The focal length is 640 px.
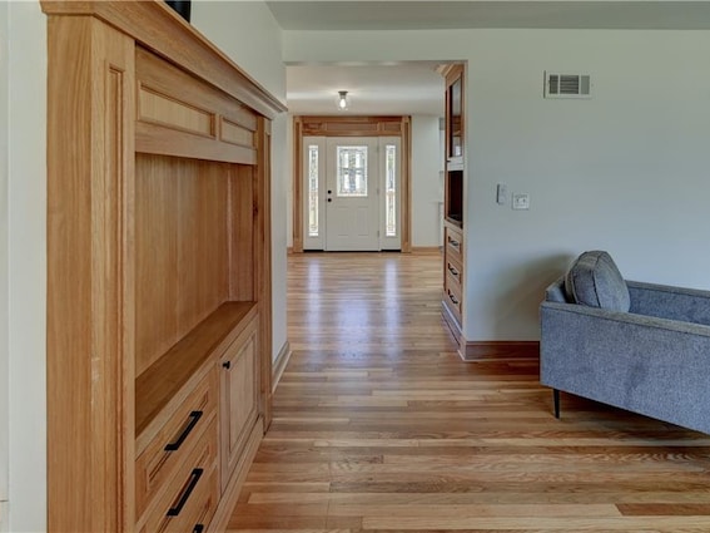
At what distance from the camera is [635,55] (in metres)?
4.27

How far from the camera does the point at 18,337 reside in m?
1.05

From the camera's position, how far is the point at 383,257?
10357mm

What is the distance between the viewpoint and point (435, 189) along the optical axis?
11.0 metres

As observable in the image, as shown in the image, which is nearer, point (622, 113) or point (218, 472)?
point (218, 472)

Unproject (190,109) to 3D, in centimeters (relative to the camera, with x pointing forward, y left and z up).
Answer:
(176, 45, 43)

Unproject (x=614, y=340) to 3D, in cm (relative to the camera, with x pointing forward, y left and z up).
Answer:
(300, -122, -35)

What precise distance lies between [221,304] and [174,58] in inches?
57.1

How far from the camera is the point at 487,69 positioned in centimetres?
428

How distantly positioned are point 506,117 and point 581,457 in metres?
2.34

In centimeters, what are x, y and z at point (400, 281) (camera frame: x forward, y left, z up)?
(800, -57, -19)

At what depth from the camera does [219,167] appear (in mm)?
2722

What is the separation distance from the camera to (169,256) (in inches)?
83.0

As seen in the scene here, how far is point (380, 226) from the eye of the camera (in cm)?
1106

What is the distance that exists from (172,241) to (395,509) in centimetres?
131

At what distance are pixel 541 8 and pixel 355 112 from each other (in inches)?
259

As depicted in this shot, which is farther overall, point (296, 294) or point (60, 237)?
point (296, 294)

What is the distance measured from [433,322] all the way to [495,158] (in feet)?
6.11

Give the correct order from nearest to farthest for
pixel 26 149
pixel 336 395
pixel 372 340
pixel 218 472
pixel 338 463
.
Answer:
1. pixel 26 149
2. pixel 218 472
3. pixel 338 463
4. pixel 336 395
5. pixel 372 340

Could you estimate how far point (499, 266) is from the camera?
444cm

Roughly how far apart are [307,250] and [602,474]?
8.63m

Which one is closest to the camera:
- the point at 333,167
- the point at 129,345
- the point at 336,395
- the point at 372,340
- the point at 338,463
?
the point at 129,345

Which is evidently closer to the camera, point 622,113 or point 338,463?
point 338,463
